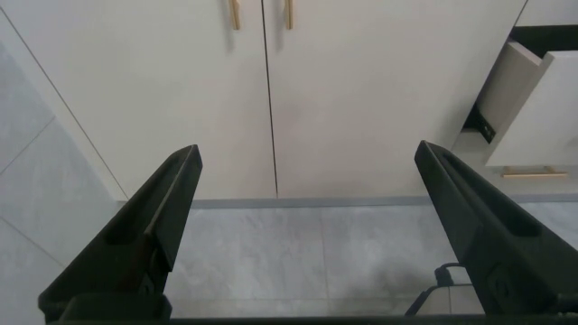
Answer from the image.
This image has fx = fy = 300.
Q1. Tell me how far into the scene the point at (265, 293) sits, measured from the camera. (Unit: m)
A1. Roughly 0.702m

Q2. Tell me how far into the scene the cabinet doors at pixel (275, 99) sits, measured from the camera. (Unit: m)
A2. Roughly 0.560m

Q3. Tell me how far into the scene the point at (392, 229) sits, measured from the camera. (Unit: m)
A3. Roughly 0.820m

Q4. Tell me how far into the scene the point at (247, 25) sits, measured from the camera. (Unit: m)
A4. Roughly 0.462m

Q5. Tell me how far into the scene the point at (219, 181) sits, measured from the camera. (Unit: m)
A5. Roughly 0.722m

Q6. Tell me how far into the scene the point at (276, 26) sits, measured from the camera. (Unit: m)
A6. Roughly 0.464m

